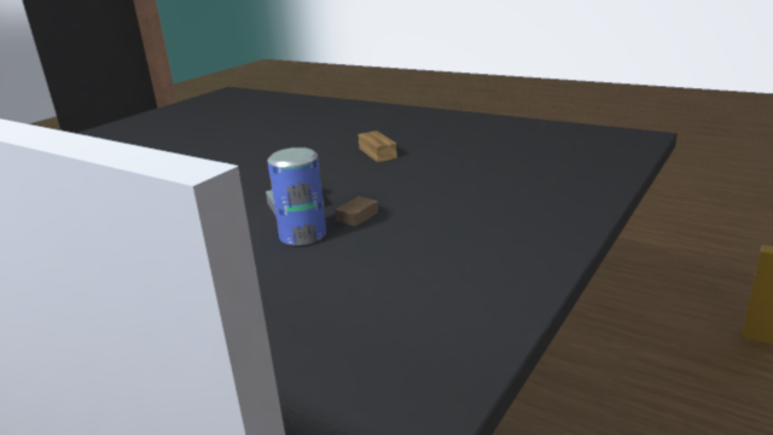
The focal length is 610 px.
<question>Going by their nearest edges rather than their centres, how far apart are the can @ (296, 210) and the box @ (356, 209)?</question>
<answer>2.9 cm.</answer>
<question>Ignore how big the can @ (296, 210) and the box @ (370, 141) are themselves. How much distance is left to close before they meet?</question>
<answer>27.3 cm.</answer>
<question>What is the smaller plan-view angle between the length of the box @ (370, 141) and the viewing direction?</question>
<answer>22°.</answer>
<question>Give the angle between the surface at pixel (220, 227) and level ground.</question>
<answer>90°.</answer>
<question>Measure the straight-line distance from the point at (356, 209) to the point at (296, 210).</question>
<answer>10.9 cm.</answer>
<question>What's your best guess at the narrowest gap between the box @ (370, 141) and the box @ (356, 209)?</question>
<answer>20.3 cm.</answer>
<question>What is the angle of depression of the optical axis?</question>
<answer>25°.</answer>
